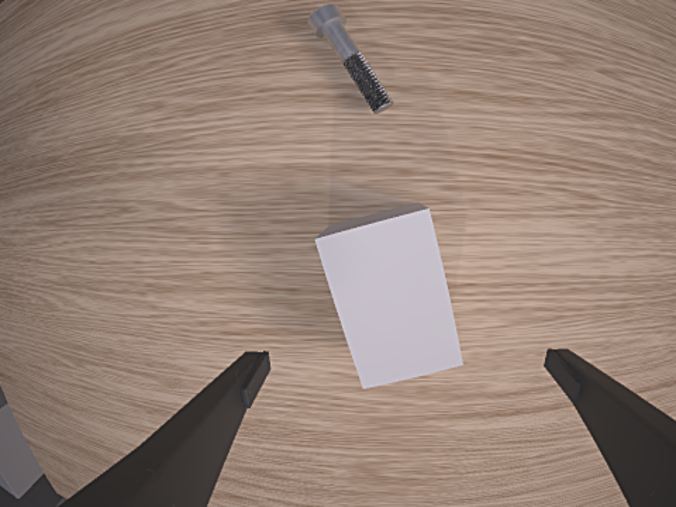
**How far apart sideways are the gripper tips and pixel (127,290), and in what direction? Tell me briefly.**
Roughly 181 mm left.

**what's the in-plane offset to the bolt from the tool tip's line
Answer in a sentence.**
The move is 25 mm left and 115 mm up.

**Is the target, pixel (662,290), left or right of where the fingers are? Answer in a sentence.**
It's right for pixel (662,290).

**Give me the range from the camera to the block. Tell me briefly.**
Around 152 mm.

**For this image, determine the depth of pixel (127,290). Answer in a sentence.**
The depth is 201 mm.

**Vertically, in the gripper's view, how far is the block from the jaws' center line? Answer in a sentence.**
Moving 2 mm up aligns it.

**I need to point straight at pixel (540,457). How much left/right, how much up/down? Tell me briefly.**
119 mm right and 152 mm down, roughly.

